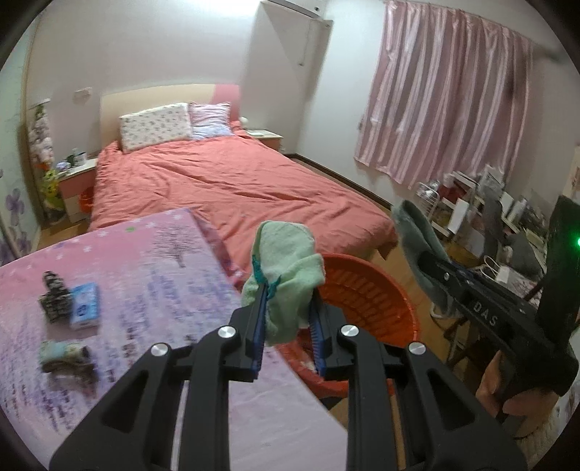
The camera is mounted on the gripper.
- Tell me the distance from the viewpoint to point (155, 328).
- 24.3 cm
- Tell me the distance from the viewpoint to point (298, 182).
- 132.2 cm
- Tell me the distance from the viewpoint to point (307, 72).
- 239.1 cm
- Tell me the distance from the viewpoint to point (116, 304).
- 25.0 cm
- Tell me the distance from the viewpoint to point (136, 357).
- 20.1 cm
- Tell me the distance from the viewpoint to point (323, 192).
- 125.7 cm
